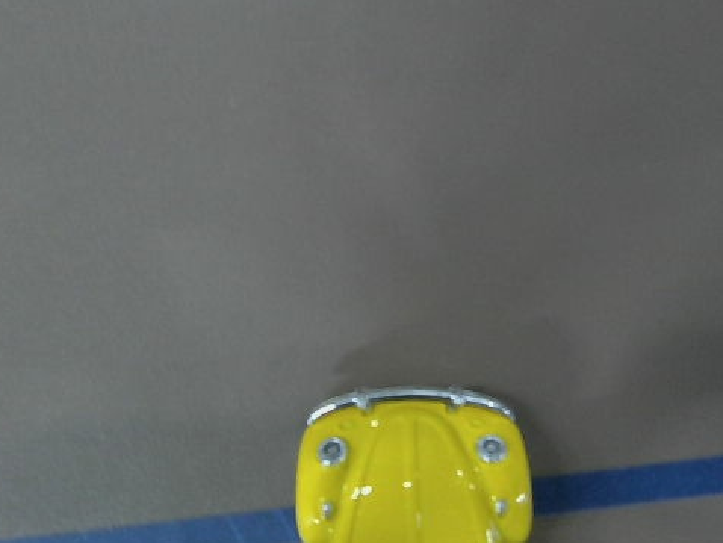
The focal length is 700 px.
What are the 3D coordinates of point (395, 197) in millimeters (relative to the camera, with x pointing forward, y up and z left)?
(147, 16, -7)

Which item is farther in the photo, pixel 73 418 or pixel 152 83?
pixel 73 418

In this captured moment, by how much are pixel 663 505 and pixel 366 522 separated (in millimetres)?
80

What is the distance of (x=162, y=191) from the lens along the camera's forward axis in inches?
5.77

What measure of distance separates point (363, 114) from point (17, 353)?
0.303ft

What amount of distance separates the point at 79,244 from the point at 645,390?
128 mm

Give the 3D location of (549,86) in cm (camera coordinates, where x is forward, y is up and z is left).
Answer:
(14.1, 3.7, -3.8)

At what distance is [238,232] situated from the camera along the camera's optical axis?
0.149 meters

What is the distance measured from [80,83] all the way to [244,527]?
0.106m

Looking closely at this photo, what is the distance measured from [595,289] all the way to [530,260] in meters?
0.016

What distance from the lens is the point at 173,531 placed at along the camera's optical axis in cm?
16.8

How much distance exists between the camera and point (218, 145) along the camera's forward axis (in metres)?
0.144

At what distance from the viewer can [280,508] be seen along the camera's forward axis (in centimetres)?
16.7

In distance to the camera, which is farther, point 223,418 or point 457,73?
point 223,418

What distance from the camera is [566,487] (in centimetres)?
16.5

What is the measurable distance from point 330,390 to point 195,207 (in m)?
0.050

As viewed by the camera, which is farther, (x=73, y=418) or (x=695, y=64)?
(x=73, y=418)

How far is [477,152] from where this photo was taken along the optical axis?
14.4cm

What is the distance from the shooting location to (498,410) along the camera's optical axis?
0.482 ft

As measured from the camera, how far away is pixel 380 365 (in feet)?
0.516

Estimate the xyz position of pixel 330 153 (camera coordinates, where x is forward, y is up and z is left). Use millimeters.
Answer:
(144, 24, 6)
